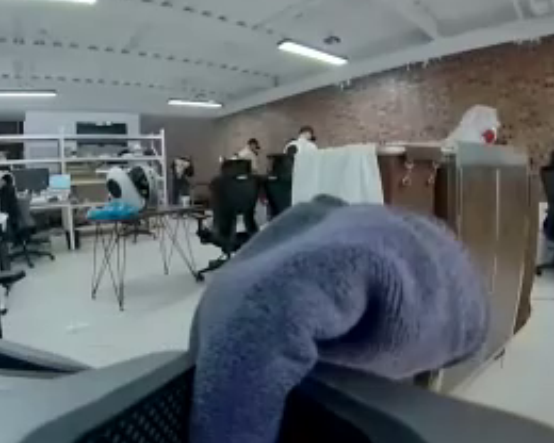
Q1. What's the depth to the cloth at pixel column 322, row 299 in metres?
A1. 0.08 m

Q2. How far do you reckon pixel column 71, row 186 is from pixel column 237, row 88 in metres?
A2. 3.12 m

